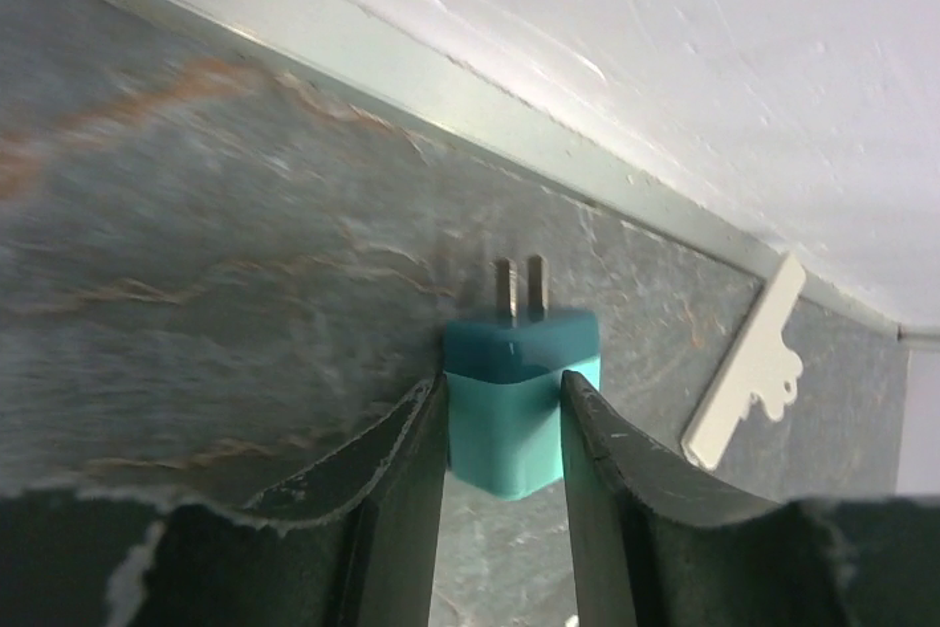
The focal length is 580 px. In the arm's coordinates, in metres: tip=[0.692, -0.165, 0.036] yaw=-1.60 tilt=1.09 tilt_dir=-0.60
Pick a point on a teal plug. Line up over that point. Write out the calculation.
Teal plug: pixel (513, 346)
Going straight down, the gripper lands at: (501, 383)
Gap right in the image ≈ -0.005 m, after correcting for the viewing angle (in raw pixels, the point is right of the landing spot)
Gap up in the image ≈ 0.011 m
Image right, in the arm's axes = (cos(yaw), sin(yaw)) = (cos(-1.60), sin(-1.60)) = (-0.029, -1.000)
Image up, in the arm's axes = (-sin(yaw), cos(yaw)) = (1.000, -0.029)
Move = gap right · image right + gap up · image up = -0.005 · (-0.029, -1.000) + 0.011 · (1.000, -0.029) = (0.011, 0.005) m
Goal = tip + move = (0.692, -0.165) + (0.011, 0.005) = (0.703, -0.160) m
Length of the move = √(0.011² + 0.005²) = 0.012 m
Lined up already (within 0.02 m)? 0.012 < 0.02, so yes
